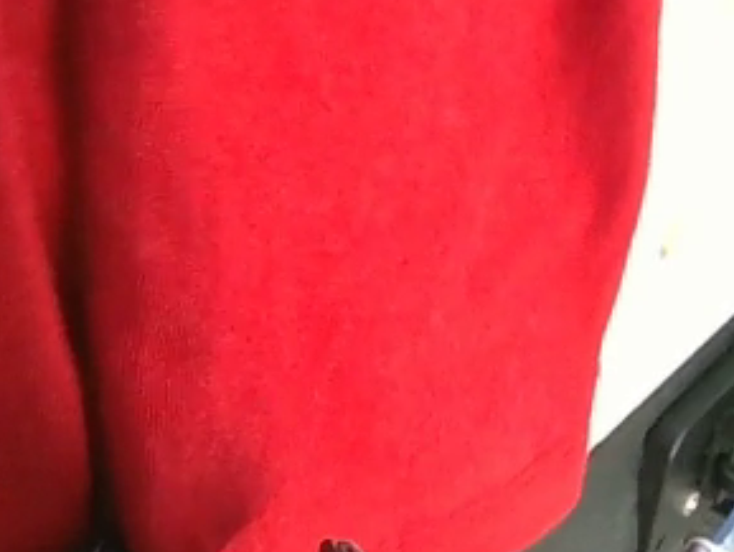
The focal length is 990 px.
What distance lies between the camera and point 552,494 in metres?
0.239

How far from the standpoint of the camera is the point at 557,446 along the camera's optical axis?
235 millimetres

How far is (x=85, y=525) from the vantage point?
0.127 meters

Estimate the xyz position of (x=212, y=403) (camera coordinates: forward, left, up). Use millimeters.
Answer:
(135, 22, -18)

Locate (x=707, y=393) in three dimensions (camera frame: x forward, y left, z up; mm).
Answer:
(338, -112, -40)

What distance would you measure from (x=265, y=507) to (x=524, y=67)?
0.089 metres

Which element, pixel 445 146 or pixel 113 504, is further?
pixel 445 146

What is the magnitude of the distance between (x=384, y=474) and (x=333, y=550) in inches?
2.08

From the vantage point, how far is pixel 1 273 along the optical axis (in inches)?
4.19

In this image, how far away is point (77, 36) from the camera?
0.352ft

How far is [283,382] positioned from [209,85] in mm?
50

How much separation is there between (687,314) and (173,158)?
0.232 m

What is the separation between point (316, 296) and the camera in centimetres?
15.4

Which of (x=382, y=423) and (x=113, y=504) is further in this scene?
(x=382, y=423)

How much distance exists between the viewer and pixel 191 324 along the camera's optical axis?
128 mm

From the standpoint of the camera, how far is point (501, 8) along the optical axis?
0.171 m

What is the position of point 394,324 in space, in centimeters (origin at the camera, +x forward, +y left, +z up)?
(17.3, -0.5, -0.9)

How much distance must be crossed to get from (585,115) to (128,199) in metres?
0.112

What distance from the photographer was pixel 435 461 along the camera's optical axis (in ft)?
0.649

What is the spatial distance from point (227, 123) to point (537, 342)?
0.356 feet
